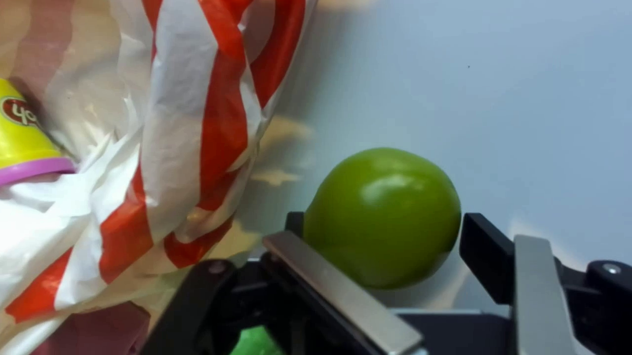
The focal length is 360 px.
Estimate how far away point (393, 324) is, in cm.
7.6
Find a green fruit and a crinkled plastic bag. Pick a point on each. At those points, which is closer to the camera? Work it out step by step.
Green fruit: pixel (382, 213), depth ≈ 15.3 cm
Crinkled plastic bag: pixel (163, 122), depth ≈ 12.9 cm
Compare the depths: 12.9 < 15.3
Answer: crinkled plastic bag
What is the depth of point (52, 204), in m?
0.17
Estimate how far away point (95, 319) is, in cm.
21.5
